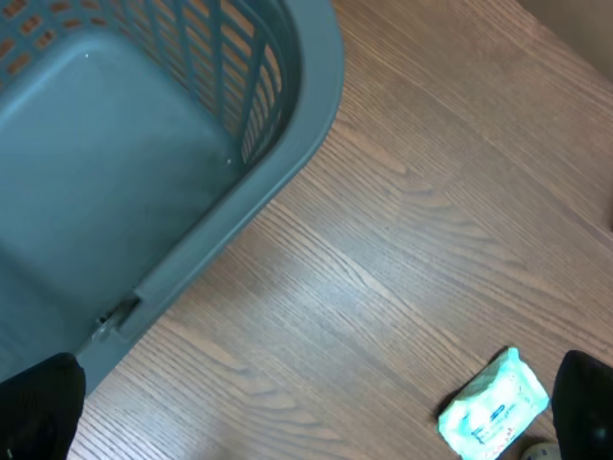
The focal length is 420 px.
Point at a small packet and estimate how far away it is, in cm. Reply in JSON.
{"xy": [502, 400], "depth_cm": 44.9}
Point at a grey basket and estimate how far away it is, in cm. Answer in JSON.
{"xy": [111, 122], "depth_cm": 43.5}
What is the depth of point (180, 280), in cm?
17.4
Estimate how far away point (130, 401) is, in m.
0.430
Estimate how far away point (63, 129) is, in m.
0.429
